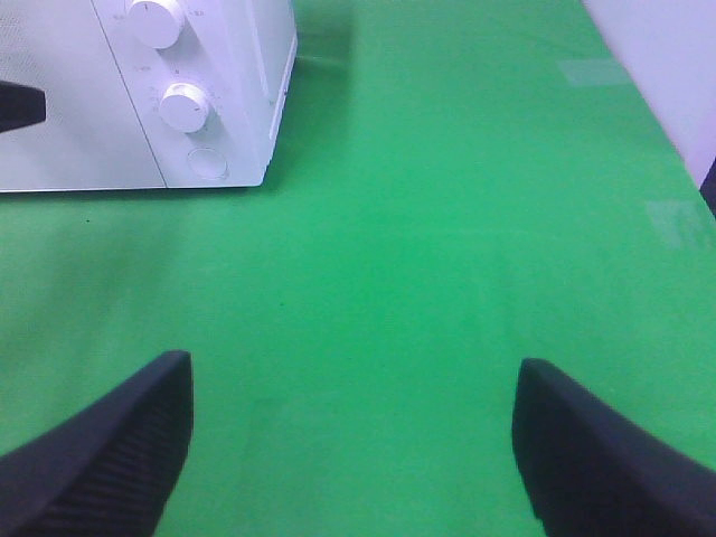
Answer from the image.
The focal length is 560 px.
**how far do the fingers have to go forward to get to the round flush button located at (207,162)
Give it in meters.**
0.402 m.

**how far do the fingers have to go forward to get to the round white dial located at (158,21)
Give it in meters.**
0.328 m.

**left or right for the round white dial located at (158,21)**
Left.

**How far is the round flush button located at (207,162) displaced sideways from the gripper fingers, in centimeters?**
Left by 12.8 cm.

